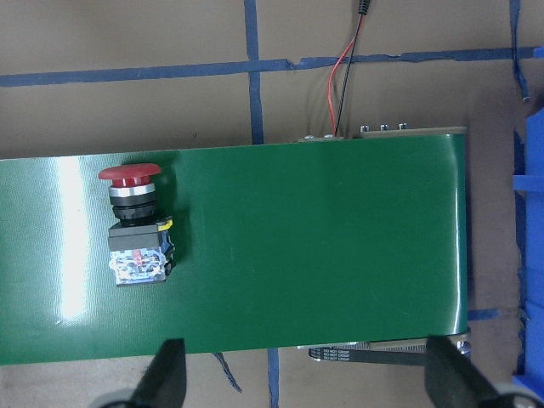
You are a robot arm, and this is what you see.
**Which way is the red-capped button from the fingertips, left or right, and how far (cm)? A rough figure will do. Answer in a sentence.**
Measured sideways from the fingers, the position of the red-capped button is 11 cm to the left.

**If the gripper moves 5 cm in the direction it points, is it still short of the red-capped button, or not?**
Yep

